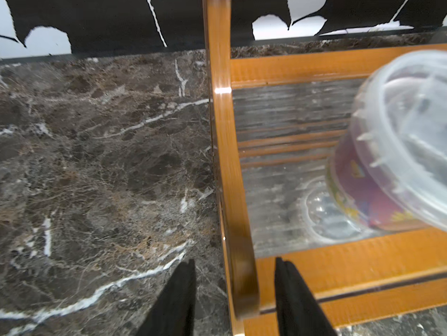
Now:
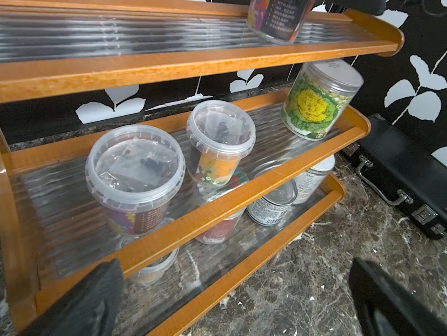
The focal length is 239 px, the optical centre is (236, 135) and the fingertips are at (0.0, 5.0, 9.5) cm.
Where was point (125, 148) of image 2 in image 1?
[416, 93]
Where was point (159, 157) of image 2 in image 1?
out of view
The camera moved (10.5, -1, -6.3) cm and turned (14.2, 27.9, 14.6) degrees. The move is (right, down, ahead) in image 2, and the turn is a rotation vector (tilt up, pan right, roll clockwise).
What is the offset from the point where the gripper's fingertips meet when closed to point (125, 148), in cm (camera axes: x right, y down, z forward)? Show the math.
Same point in image 1: (416, 93)
Lens distortion: small
With the camera's turn undone = (416, 93) rotated by (-14.2, -27.9, -14.6) degrees = (267, 133)
Shift in x = 267 - 125 = 142 px
Pixels from centre = 267 - 236 = 31 px
Depth = (focal length * move right - pixels from centre * move ahead) / shift = (239 * 10.5 - 31 * (-6.3)) / 142 = (2509.5 - (-195.3)) / 142 = 2704.8 / 142 = 19.0 cm
Right of the camera = (x - centre x) * depth / focal length = (125 - 236) * 19.0 / 239 = -8.8 cm
Down from the camera = (y - centre y) * depth / focal length = (148 - 135) * 19.0 / 239 = 1.0 cm
From the fingertips = (right, down, depth) - fingertips = (-8.8, 1.0, 19.0) - (0.0, 5.0, 9.5) = (-8.8, -4.0, 9.5) cm
Would closing now pinch that exact spot? no
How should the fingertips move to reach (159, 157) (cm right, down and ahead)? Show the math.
Same point in image 1: out of view, so can't triangulate
Depth: about 19.2 cm
Right of the camera: about -6.2 cm
Down from the camera: about 1.6 cm
From the fingertips = (right, down, depth) - fingertips = (-6.2, 1.6, 19.2) - (0.0, 5.0, 9.5) = (-6.2, -3.4, 9.7) cm
Would closing now pinch that exact spot? no
